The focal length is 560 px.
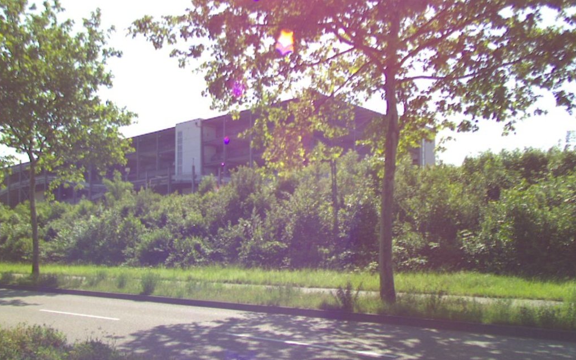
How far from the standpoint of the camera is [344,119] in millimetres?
15587

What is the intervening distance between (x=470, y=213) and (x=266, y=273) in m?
8.69

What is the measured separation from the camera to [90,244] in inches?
1542

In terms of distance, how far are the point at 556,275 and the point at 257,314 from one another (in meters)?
12.8

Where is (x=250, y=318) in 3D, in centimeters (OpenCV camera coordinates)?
(-78, 283, 1169)

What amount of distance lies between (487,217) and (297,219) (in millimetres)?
8955

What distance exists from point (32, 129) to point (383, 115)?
1516cm

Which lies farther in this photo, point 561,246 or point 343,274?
point 343,274

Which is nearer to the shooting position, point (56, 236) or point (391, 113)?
point (391, 113)

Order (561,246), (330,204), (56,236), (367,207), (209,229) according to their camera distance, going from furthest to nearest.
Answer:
(56,236) > (209,229) > (330,204) > (367,207) > (561,246)

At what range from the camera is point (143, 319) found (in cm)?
1096

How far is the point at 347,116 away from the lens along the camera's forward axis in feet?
50.9

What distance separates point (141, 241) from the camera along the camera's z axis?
36.5m

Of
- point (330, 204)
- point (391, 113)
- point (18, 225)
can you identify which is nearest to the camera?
point (391, 113)

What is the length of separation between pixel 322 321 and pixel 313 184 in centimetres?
2439

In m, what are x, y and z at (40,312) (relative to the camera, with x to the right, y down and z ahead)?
(-5.76, 2.99, 12.22)

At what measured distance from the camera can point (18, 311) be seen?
41.3 feet

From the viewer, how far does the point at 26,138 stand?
2092 cm

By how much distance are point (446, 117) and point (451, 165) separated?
1760cm

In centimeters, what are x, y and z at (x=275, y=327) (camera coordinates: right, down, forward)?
(-23, 261, 1013)

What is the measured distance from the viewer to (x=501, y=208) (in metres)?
22.6

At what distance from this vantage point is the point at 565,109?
1344cm
